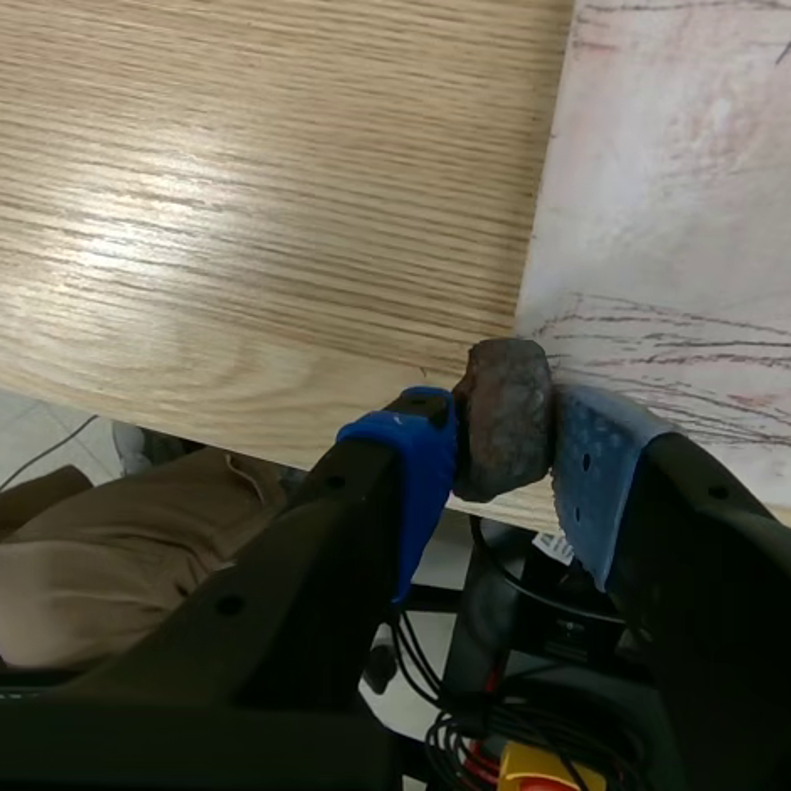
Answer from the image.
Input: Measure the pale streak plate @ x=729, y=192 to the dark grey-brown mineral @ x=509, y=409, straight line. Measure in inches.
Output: 2.3 inches
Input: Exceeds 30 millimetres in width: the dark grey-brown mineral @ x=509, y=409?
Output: No
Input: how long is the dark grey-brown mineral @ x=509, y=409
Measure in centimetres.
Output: 3.4 centimetres
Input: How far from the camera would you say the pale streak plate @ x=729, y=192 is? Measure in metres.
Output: 0.098 metres
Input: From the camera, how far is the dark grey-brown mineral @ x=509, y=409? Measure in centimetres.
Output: 13.9 centimetres
